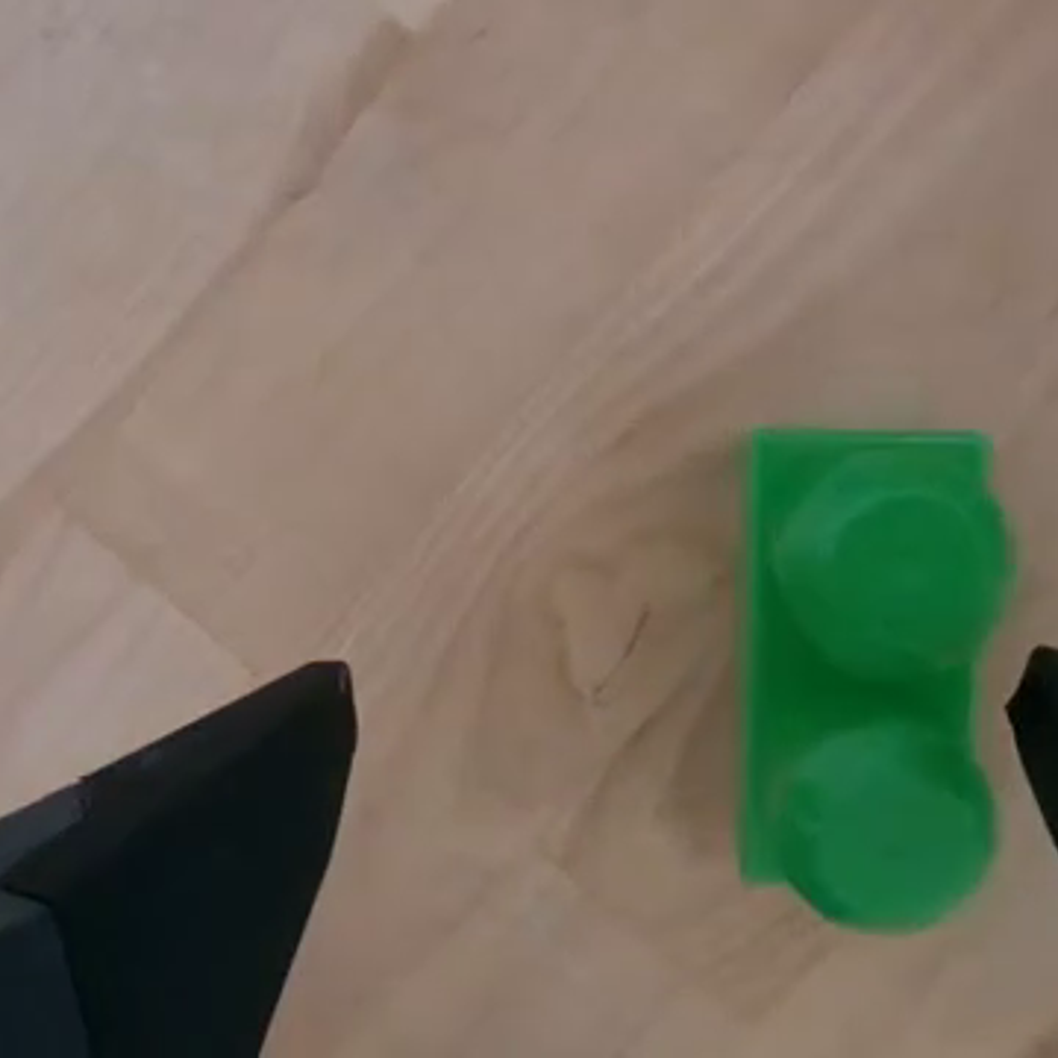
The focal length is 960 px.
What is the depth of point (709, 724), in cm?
15.1
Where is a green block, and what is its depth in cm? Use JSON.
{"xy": [877, 545], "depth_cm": 11.3}
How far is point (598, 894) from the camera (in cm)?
15.4
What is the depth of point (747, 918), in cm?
15.4
